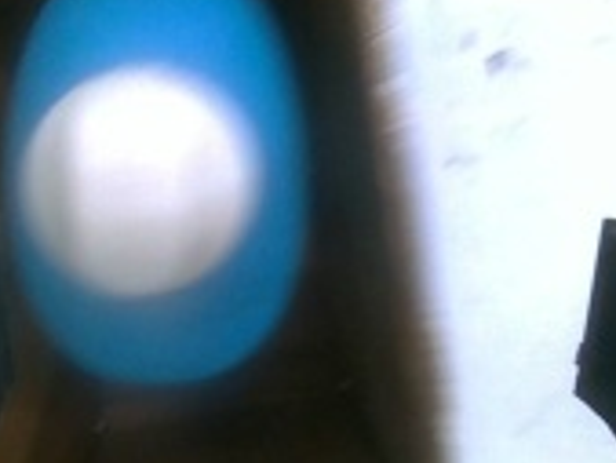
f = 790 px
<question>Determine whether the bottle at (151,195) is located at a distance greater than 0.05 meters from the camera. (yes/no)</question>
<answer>yes</answer>
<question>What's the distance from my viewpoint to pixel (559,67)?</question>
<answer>0.320 meters</answer>
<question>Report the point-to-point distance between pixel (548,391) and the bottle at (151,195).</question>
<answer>0.244 meters</answer>
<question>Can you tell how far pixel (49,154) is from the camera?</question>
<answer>0.119 meters</answer>
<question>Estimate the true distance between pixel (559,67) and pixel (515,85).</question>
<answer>0.019 meters</answer>
